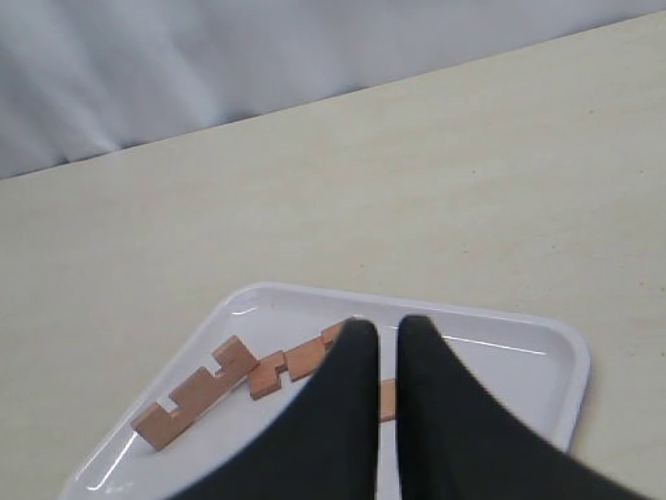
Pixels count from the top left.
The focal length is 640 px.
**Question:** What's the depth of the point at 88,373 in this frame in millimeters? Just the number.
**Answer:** 475

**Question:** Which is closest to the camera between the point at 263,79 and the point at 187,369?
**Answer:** point at 187,369

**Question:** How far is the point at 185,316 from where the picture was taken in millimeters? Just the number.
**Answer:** 484

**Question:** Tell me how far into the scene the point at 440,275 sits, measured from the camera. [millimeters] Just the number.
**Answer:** 416

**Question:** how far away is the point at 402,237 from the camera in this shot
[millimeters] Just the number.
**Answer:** 462

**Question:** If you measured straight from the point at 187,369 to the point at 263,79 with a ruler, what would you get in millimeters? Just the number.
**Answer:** 383

